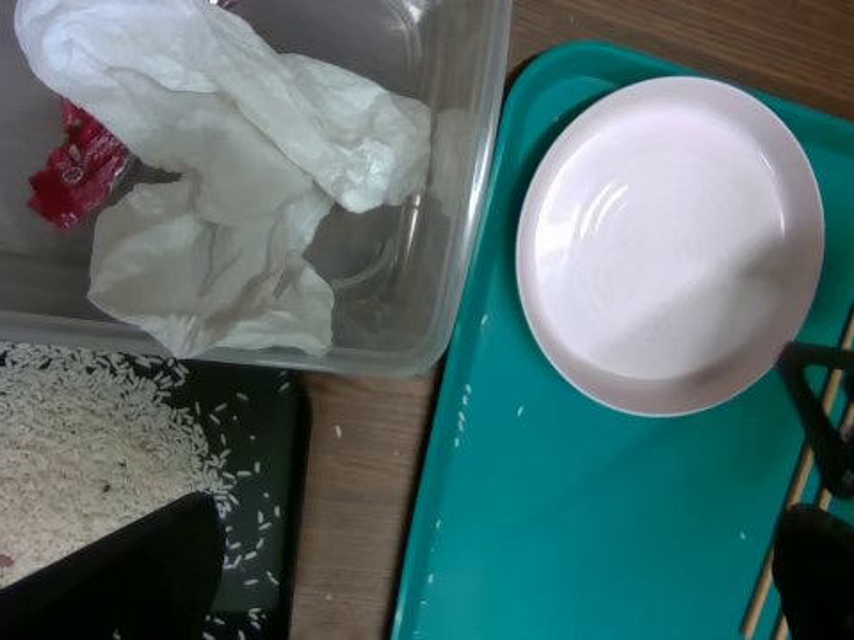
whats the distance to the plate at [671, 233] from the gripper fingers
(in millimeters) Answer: 270 millimeters.
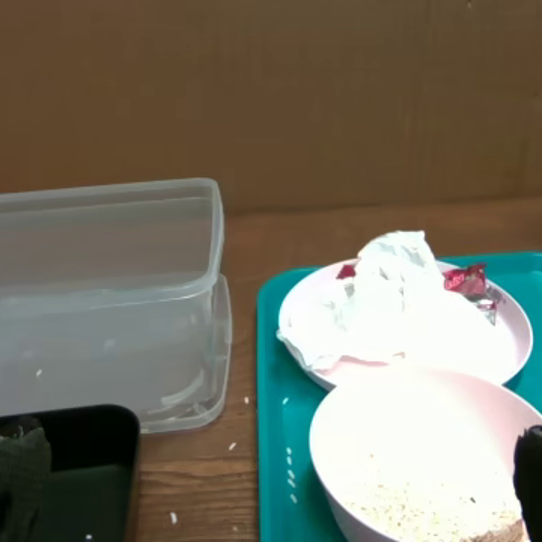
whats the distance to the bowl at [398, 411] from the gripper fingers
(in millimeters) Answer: 205 millimeters.
